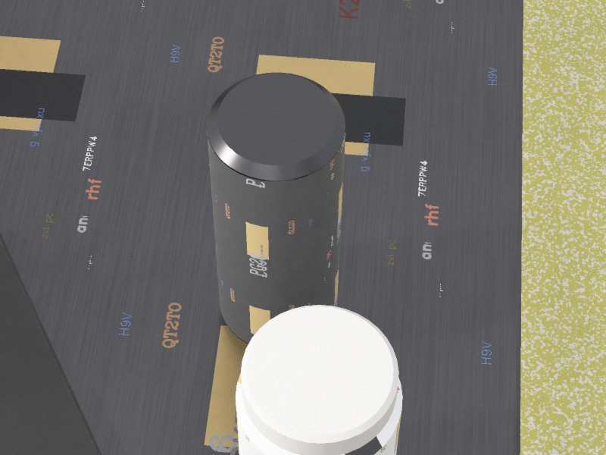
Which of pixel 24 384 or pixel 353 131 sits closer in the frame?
pixel 24 384

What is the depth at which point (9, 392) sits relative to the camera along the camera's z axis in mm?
645

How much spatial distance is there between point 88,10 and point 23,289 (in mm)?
179

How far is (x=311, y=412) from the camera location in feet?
1.73

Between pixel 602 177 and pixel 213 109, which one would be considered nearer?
pixel 213 109

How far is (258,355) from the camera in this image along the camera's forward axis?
539 mm

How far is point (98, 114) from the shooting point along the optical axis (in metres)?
0.74

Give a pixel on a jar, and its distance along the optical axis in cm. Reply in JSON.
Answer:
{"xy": [319, 387], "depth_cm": 53.2}

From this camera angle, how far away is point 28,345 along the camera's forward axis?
2.159 feet

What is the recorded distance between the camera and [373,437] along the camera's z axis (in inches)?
21.04

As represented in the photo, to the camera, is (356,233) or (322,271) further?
(356,233)

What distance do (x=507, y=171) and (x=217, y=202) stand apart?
18.7cm

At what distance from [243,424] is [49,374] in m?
0.14

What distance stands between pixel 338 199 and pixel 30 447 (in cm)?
16.8

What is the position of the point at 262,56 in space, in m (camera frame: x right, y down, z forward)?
(-0.021, -0.087, 0.766)

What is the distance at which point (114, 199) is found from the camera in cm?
71.4

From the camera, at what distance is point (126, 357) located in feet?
2.18

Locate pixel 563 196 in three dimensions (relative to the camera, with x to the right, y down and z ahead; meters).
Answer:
(0.269, -0.032, 1.551)
